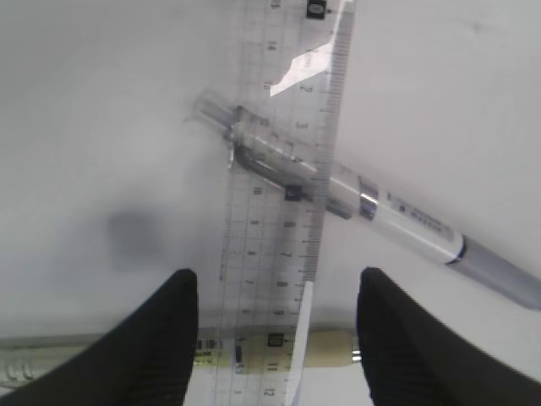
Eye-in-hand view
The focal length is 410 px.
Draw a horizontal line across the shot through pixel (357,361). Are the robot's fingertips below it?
No.
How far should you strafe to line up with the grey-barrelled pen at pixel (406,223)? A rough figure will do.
4 cm right.
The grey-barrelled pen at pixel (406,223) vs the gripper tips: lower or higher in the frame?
Higher.
